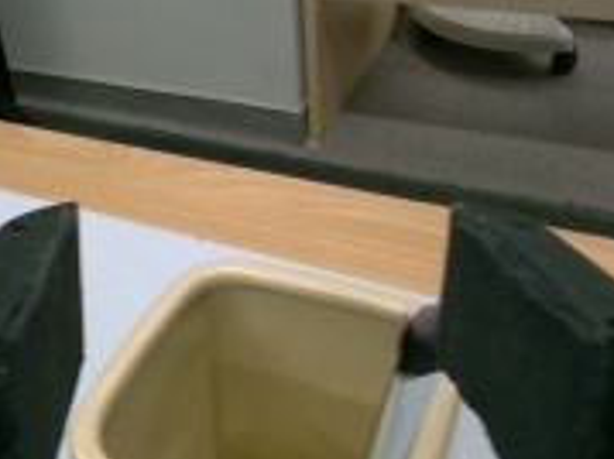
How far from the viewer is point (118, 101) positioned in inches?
68.80

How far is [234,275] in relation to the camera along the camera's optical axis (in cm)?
21.3

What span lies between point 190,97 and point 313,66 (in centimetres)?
31.3

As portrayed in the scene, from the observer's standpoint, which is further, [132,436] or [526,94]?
[526,94]

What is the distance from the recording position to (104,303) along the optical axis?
357 millimetres

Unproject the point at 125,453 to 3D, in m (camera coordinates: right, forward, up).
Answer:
(-0.047, 0.188, -0.058)

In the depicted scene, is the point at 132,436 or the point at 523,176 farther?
the point at 523,176

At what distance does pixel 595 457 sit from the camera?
3.03 inches

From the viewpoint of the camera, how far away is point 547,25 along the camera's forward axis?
1775 mm

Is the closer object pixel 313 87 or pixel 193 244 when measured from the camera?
pixel 193 244

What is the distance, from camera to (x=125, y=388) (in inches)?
7.22

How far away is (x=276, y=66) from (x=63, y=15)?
1.740ft

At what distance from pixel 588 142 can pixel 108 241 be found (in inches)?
54.04

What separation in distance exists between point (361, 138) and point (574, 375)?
1572 millimetres

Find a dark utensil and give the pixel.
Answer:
(385, 433)

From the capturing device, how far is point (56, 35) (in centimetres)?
169.9

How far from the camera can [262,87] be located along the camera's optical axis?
159.1 centimetres

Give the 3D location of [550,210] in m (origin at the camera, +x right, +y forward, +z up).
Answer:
(0.429, 1.412, 0.035)
